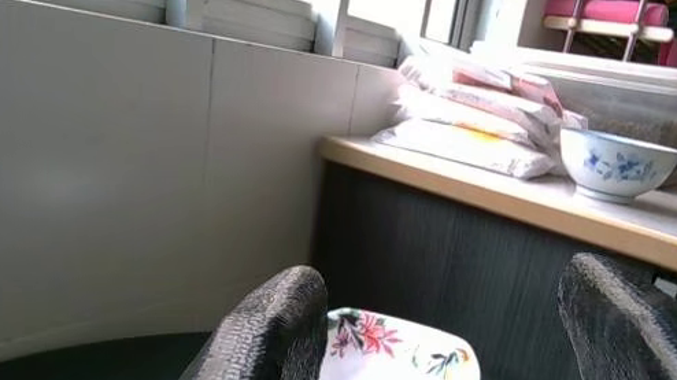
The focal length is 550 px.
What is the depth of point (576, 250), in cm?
49.5
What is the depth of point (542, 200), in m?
0.508
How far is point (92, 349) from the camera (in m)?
0.452
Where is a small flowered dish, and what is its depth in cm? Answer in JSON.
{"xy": [395, 369], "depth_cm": 45.2}
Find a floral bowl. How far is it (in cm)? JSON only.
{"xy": [611, 168], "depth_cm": 52.5}
